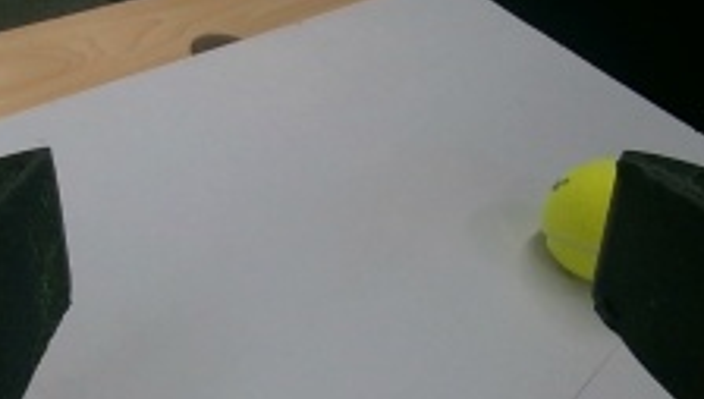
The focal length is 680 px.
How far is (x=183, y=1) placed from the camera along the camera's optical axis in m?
0.528

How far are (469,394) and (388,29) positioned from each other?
31.5 cm

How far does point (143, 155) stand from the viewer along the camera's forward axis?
1.179ft

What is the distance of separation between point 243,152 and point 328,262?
0.087 meters

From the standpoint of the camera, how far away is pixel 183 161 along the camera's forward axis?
0.365 m

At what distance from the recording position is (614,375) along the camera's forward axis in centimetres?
34.4

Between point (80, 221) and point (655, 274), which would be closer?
point (655, 274)

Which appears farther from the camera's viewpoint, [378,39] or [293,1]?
[293,1]

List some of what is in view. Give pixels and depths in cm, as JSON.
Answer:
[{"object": "ball", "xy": [576, 215], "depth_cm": 35.8}]

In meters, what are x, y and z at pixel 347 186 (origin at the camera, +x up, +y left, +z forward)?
(0.007, 0.004, 0.388)

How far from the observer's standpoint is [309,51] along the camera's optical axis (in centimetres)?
48.1

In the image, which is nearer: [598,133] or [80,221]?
[80,221]

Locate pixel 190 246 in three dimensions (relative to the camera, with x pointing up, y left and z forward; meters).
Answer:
(-0.023, 0.078, 0.321)

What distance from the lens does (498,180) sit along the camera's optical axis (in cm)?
43.5

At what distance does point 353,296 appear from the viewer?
329mm

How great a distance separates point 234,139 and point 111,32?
155 mm

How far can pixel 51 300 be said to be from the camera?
0.307 feet

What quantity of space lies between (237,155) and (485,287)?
0.152 metres
